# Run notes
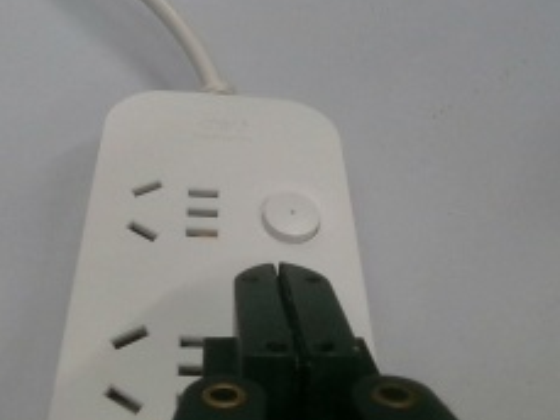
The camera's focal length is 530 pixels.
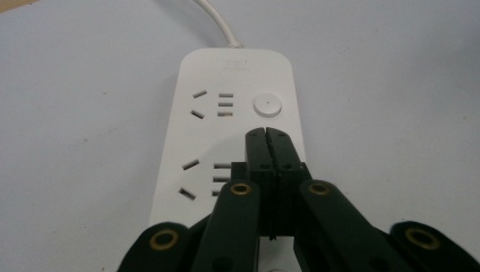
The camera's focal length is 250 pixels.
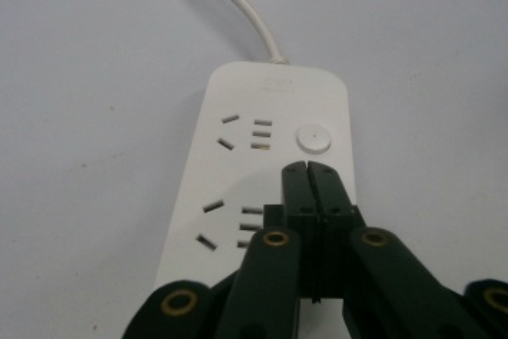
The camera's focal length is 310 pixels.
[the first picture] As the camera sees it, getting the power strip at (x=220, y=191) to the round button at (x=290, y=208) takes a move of 1.7 cm right, 0.5 cm down and 0.3 cm back.
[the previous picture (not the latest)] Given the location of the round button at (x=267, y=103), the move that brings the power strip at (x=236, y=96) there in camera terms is 1.7 cm right, 0.4 cm down and 0.4 cm back.
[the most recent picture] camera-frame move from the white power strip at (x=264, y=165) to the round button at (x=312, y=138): 2.0 cm right, 1.2 cm up and 0.7 cm forward
